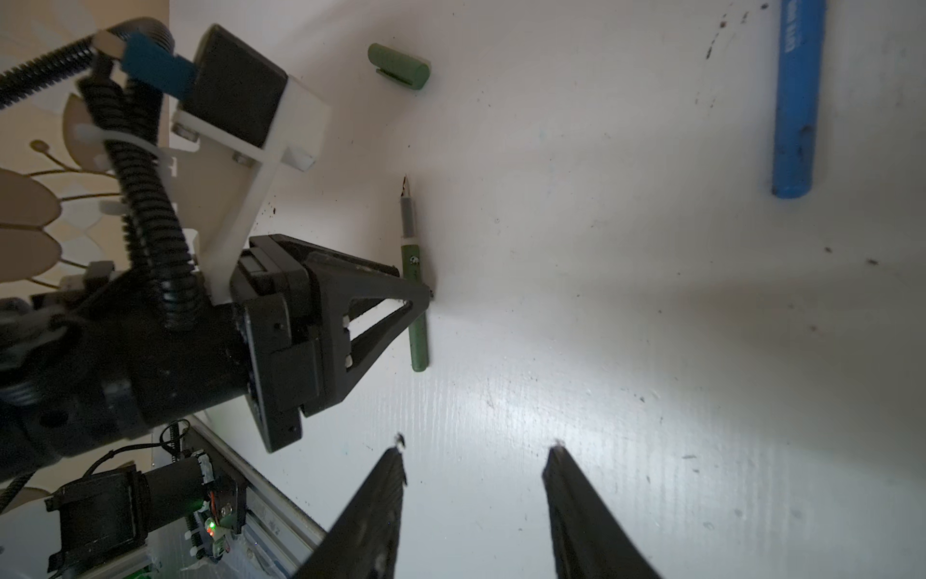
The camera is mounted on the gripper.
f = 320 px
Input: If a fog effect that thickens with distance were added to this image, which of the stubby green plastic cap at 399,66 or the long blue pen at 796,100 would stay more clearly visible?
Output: the long blue pen
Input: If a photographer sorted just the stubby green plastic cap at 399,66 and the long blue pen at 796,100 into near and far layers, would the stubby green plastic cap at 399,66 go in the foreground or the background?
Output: the background
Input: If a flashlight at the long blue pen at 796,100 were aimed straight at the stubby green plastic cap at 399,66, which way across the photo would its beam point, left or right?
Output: left
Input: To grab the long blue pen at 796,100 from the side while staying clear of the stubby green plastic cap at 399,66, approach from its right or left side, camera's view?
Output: right
